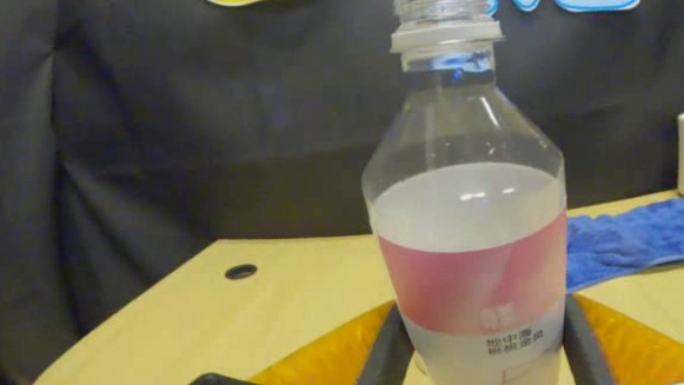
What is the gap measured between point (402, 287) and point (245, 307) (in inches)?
16.47

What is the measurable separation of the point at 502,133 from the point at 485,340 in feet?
0.240

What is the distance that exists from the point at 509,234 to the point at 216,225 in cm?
75.3

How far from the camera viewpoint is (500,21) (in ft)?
1.632

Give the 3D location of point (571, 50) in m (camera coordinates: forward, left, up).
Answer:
(0.478, -0.358, 0.260)

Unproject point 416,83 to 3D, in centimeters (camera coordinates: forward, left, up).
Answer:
(9.9, -2.0, 3.4)

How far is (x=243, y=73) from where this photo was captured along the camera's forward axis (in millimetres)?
639

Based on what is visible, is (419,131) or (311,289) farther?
(311,289)

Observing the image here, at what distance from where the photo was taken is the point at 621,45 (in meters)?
0.446

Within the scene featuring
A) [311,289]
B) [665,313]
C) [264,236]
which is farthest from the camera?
[264,236]

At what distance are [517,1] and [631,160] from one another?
38.0cm

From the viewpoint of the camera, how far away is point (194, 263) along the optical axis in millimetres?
661

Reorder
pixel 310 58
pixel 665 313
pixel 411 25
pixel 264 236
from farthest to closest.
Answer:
pixel 264 236 → pixel 310 58 → pixel 665 313 → pixel 411 25

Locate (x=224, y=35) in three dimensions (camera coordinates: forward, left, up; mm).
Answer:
(628, 242, 308)

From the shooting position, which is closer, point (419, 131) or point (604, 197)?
point (419, 131)

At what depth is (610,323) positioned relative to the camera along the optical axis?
3.85 inches

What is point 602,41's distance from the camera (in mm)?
455

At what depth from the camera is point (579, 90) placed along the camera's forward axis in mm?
497

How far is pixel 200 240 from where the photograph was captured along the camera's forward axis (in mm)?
796

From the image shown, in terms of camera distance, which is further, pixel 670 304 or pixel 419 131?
pixel 670 304

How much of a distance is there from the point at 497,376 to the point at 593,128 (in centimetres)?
57.3

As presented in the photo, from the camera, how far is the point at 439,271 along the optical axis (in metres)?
0.097
